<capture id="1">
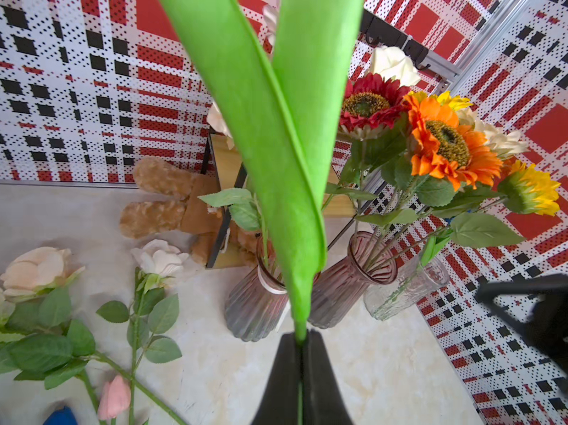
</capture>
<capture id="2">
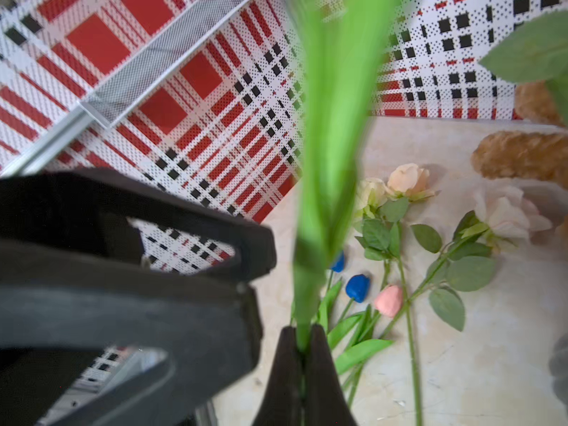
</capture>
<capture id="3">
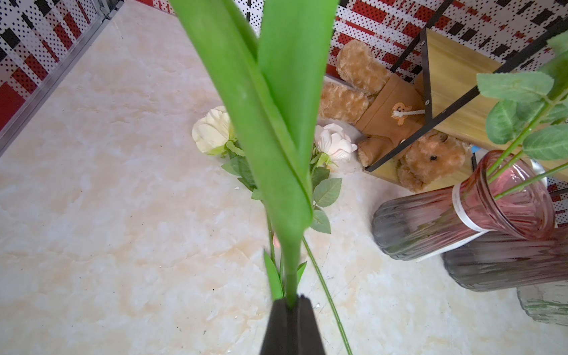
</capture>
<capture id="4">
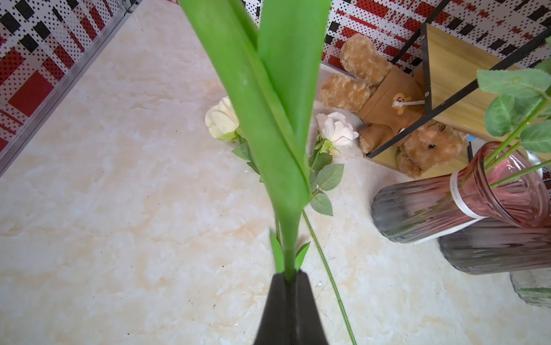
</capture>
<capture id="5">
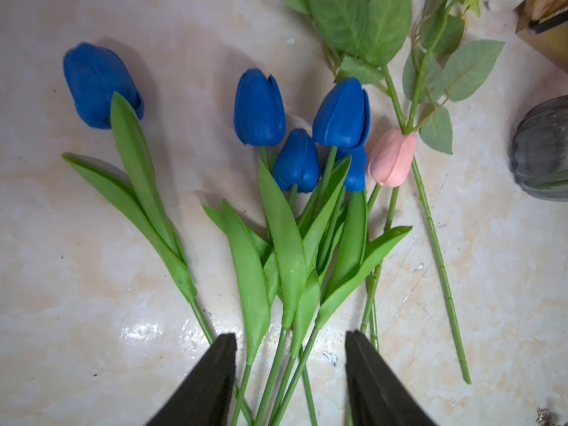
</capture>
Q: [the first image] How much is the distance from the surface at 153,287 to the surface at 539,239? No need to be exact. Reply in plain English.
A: The surface at 153,287 and the surface at 539,239 sit about 79cm from each other.
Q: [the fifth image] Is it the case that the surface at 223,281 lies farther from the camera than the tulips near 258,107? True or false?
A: true
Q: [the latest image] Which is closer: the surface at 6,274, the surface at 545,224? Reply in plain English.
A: Between the surface at 6,274 and the surface at 545,224, the one closer to the camera is the surface at 6,274.
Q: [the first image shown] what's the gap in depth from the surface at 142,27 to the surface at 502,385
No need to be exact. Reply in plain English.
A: The depth gap between the surface at 142,27 and the farther surface at 502,385 is 17cm.
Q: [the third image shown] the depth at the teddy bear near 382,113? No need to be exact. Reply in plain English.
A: From the lens, the teddy bear near 382,113 is about 42cm away.
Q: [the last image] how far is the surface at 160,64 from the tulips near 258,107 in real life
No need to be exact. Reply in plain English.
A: In the real scene, the tulips near 258,107 and the surface at 160,64 are separated by 7cm, point to point.
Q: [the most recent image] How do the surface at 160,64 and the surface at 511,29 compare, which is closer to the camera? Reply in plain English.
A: Comparing how far the surface at 160,64 and the surface at 511,29 are from the camera, the nearer is the surface at 160,64.
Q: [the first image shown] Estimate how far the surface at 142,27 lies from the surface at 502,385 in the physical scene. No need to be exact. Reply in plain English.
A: The vector from the surface at 502,385 to the surface at 142,27 has a length of 102cm.
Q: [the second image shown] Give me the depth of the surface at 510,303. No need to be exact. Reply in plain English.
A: The camera is separated from the surface at 510,303 by 27cm.
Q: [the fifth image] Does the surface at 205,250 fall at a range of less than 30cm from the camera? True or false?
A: true
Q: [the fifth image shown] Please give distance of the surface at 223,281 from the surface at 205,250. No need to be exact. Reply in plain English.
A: The distance from the surface at 223,281 to the surface at 205,250 is 3cm.
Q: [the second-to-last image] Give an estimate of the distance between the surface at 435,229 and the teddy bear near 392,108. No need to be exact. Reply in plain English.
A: Taking depth into account, the surface at 435,229 and the teddy bear near 392,108 are 22cm apart.
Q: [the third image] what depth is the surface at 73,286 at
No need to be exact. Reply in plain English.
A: The scene depth at the surface at 73,286 is 30cm.
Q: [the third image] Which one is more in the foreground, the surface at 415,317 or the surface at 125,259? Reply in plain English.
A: From the camera's viewpoint, the closer of the surface at 415,317 and the surface at 125,259 is the surface at 125,259.
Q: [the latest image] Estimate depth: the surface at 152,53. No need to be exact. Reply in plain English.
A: The distance from the camera to the surface at 152,53 comes out to 16cm.
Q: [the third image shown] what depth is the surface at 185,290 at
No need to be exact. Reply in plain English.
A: Seen from the camera, the surface at 185,290 lies at a depth of 32cm.
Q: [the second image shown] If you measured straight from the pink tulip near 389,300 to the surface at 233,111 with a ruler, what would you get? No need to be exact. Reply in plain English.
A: The actual distance between the pink tulip near 389,300 and the surface at 233,111 is close to 54cm.
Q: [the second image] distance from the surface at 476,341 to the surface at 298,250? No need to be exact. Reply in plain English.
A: Taking depth into account, the surface at 476,341 and the surface at 298,250 are 33cm apart.
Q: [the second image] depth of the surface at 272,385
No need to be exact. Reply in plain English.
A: The distance between the lens and the surface at 272,385 is 7cm.
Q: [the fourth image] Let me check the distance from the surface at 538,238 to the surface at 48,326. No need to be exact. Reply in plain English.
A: The distance of the surface at 538,238 from the surface at 48,326 is about 67cm.
